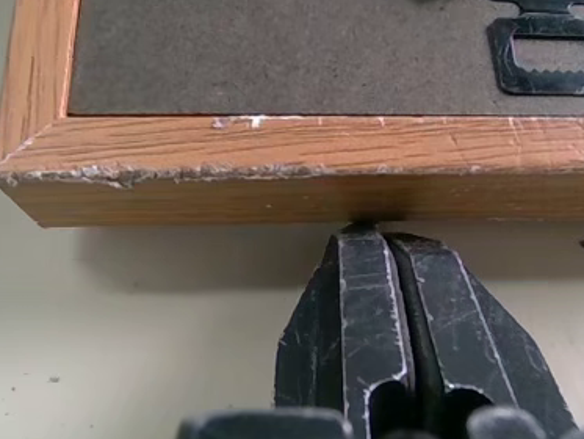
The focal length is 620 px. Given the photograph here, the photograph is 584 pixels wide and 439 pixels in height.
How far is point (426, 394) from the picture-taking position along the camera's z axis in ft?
0.205

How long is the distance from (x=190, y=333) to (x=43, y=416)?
2.6 cm

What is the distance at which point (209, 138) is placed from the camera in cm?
9.1

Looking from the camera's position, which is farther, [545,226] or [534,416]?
[545,226]

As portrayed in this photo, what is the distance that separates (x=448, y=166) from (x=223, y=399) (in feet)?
0.166

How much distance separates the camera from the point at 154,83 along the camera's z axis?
0.095 metres

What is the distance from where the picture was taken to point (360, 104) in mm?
95

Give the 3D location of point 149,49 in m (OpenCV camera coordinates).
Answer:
(-0.022, -0.026, 0.098)

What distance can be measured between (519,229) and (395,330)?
0.182 ft

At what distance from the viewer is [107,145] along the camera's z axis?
0.090 m

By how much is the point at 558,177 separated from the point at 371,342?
0.047 meters

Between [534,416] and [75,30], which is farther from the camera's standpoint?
[75,30]

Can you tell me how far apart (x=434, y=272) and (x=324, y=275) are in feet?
0.047

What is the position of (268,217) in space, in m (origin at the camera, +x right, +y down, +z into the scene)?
(-0.004, 0.000, 0.101)

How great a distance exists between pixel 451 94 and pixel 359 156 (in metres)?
0.019

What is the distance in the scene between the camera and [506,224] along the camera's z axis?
0.369 ft

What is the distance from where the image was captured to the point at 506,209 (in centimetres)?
10.3

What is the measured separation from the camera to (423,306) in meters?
0.072

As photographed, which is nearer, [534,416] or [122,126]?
[534,416]

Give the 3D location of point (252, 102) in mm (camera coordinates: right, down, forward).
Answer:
(-6, -18, 94)

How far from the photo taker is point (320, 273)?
0.277ft
